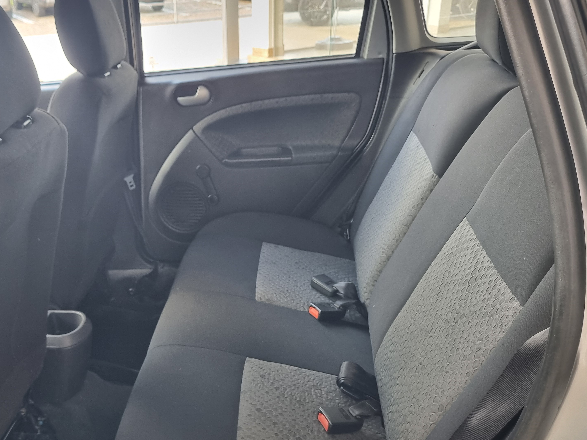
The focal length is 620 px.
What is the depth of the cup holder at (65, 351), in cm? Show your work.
Edge pixels: (74, 310), (54, 404)
Actual span ≈ 26.1 cm
Span in the image = sqrt((74 - 54)^2 + (404 - 310)^2) = 96 px
Depth = focal length * actual span / span in the image = 620 * 26.1 / 96 = 168.6 cm
